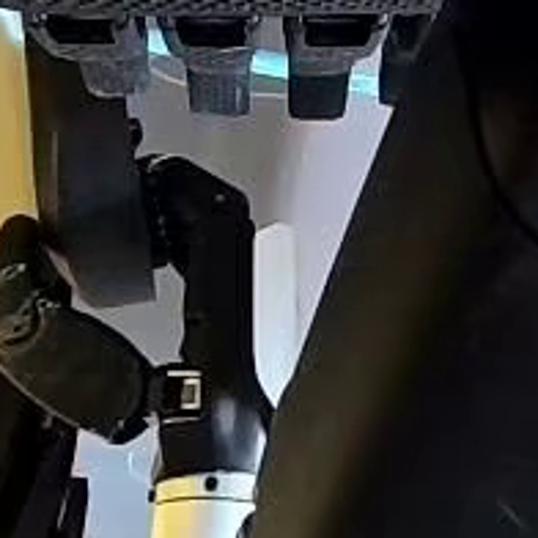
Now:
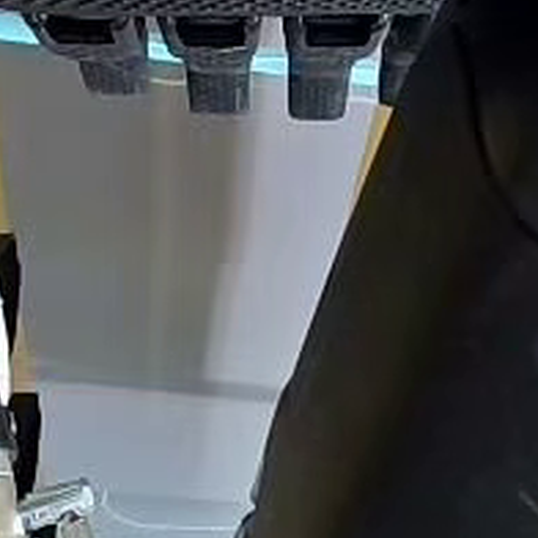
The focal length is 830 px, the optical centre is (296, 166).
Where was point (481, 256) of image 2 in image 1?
on the gripper
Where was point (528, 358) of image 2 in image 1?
on the gripper
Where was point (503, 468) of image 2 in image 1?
on the gripper
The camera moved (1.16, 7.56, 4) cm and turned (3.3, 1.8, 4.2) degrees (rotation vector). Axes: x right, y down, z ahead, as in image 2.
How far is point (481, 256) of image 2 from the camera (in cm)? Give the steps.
In image 1: it moves with the camera, so can't triangulate
Depth ~ 6.8 cm
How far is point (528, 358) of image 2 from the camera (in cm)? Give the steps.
In image 1: it moves with the camera, so can't triangulate
Depth ~ 7.0 cm
